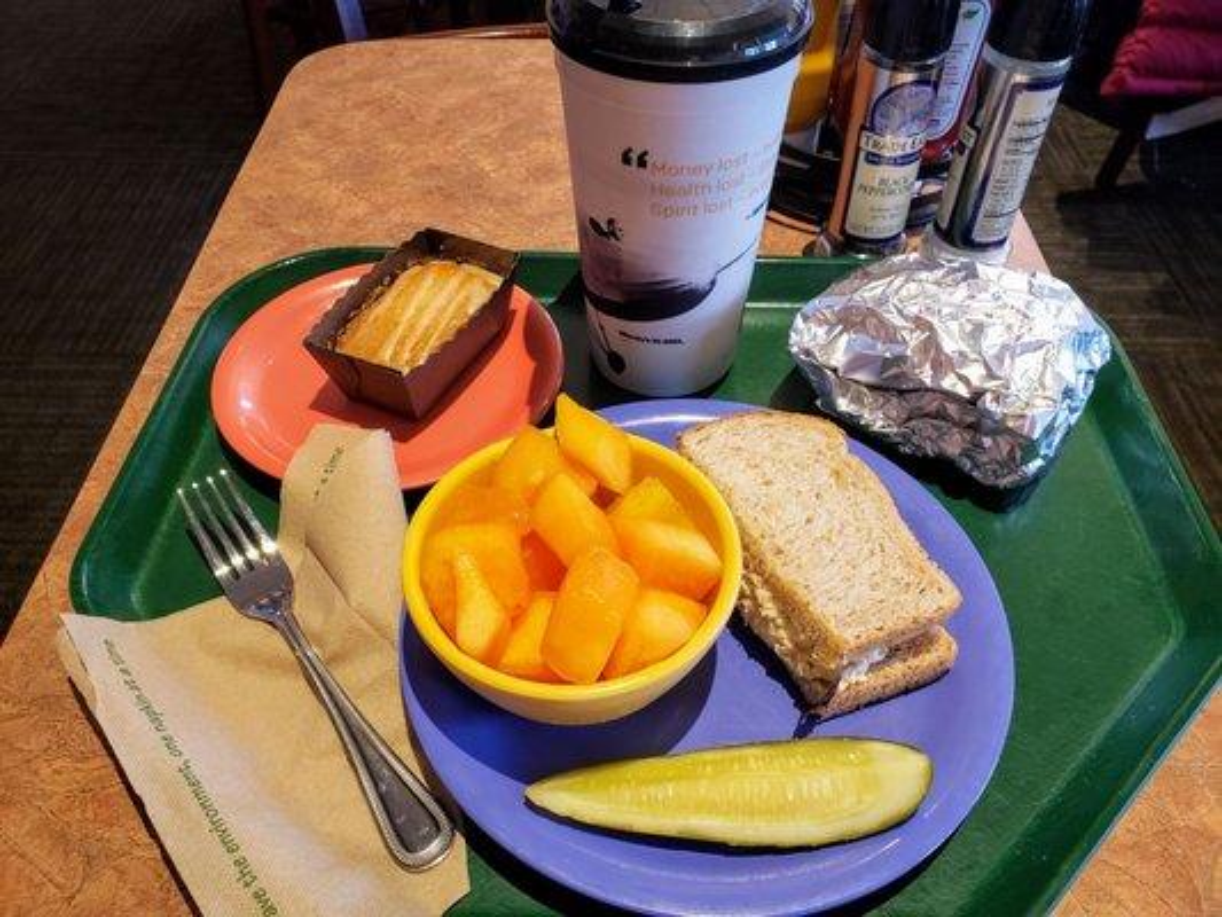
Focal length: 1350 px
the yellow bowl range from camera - 44.4 centimeters.
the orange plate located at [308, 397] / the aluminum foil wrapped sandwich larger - The orange plate.
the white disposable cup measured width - 7.6 centimeters.
